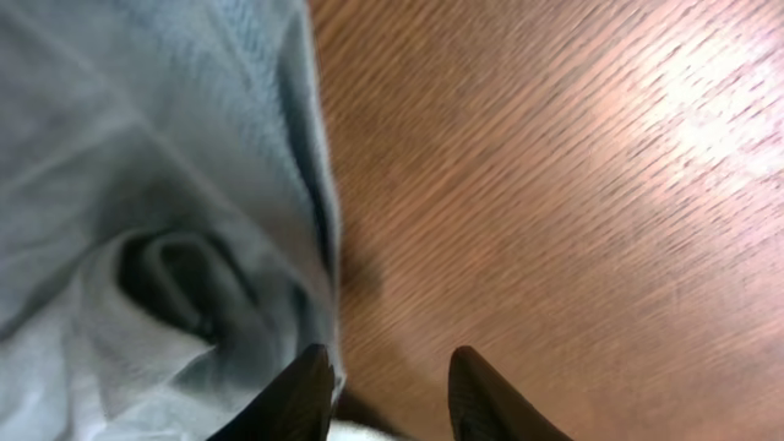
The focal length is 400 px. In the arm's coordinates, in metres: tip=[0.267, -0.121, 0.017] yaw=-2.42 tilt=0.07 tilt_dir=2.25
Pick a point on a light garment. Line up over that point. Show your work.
Light garment: at (167, 191)
Going straight down, the gripper lands at: (388, 291)
Gap right in the image: about -0.060 m
Gap up in the image: about 0.032 m
Image right, in the arm's axes = (cos(yaw), sin(yaw)) = (cos(-2.42), sin(-2.42)) = (-0.751, -0.661)
Image up, in the arm's axes = (-sin(yaw), cos(yaw)) = (0.661, -0.751)
Move = gap right * image right + gap up * image up = -0.060 * (-0.751, -0.661) + 0.032 * (0.661, -0.751) = (0.066, 0.016) m
Goal = tip + move = (0.267, -0.121) + (0.066, 0.016) = (0.333, -0.105) m
Distance to move = sqrt(0.066^2 + 0.016^2) = 0.068 m
Lined up before moving (within 0.02 m)? 0.068 >= 0.02, so no
